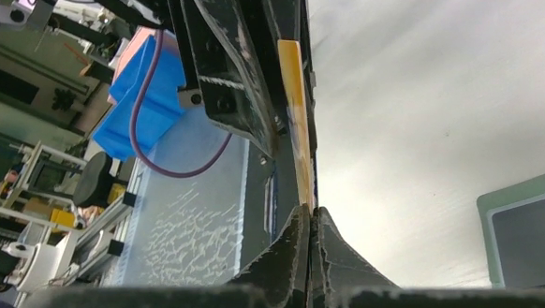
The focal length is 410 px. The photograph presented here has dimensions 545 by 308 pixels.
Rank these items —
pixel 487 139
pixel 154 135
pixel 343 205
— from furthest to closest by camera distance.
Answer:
pixel 154 135 → pixel 343 205 → pixel 487 139

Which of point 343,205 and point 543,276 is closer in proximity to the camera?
point 543,276

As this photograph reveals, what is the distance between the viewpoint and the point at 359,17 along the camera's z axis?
1.590 ft

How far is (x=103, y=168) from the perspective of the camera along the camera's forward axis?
7.393ft

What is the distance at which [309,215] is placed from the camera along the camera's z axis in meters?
0.129

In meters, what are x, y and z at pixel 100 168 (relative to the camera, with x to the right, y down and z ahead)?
(-0.914, 0.078, 2.280)

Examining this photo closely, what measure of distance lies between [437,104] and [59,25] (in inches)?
52.85

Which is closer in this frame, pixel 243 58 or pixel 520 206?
pixel 243 58

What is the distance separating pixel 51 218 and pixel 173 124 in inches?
144.41

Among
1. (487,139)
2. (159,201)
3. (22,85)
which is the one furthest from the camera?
(22,85)

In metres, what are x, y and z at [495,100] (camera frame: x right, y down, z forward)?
(0.164, -0.039, 0.281)

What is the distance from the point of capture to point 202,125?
2.413 ft

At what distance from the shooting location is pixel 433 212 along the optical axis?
28.4cm

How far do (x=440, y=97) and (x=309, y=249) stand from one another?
0.886 feet

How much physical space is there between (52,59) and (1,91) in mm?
658

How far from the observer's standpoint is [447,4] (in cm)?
36.9

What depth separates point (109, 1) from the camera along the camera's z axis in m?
0.287

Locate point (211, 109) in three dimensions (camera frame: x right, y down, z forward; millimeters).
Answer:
(-31, -23, 216)

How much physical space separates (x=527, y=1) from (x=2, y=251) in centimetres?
108.3

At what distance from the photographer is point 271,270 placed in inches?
3.41

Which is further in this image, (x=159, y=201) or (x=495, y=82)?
(x=159, y=201)

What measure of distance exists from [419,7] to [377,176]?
7.30 inches

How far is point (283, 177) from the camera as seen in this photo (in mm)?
457
